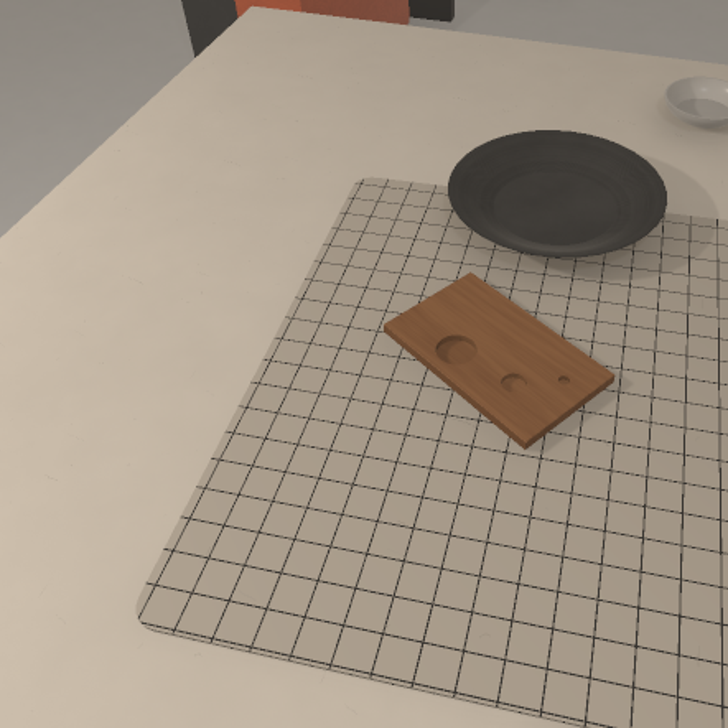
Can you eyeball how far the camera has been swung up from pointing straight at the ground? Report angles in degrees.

43

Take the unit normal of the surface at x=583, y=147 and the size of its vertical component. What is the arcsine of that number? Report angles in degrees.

59

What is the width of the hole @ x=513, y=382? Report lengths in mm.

18

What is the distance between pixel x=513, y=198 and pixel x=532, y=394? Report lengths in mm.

239

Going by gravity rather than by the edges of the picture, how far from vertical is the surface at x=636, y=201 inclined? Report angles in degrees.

60

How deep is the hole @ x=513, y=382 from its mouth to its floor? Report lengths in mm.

4

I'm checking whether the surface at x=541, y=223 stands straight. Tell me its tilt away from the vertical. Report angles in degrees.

90

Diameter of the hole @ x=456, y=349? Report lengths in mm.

31

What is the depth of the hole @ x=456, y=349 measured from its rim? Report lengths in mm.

6

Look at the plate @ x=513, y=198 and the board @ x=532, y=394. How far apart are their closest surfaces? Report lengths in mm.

30

